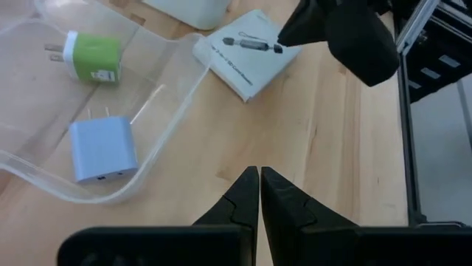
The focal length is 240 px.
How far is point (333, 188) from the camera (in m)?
0.26
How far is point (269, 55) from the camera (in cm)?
28.7
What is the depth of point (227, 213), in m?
0.06
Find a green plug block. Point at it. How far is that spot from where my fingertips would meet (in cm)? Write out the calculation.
Where the fingertips would meet: pixel (260, 177), depth ≈ 11.0 cm
Green plug block: pixel (91, 56), depth ≈ 19.3 cm
Ahead = object depth - fingertip depth = 19.3 - 11.0 = 8.3 cm
Right of the fingertips ≈ -13.0 cm
Down from the fingertips ≈ -8.3 cm
Straight-line distance = √(ahead² + right² + down²) = √(8.3² + (-13.0)² + (-8.3)²) = 17.5 cm
